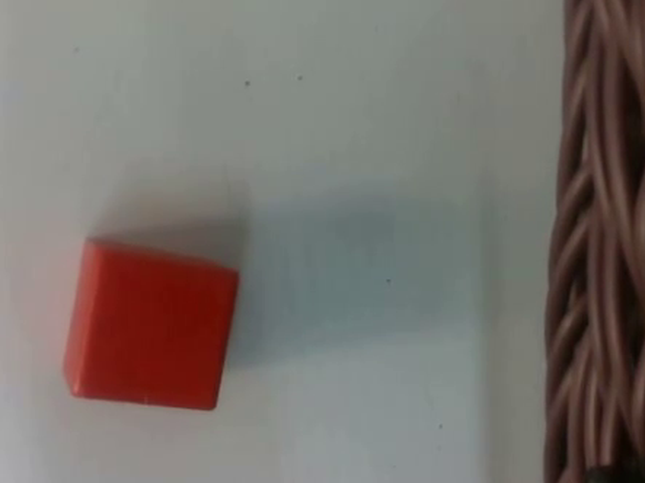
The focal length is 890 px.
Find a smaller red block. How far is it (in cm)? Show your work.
Position in the image: (147, 326)
Edges: (137, 402), (163, 252)
Span in the image = sqrt((163 - 137)**2 + (402 - 252)**2) = 152 px
Actual span ~ 3.2 cm
Distance = focal length * actual span / span in the image = 890 * 3.2 / 152 = 18.7 cm
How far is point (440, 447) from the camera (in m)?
0.234
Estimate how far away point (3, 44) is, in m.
0.186
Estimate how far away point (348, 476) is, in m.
0.225
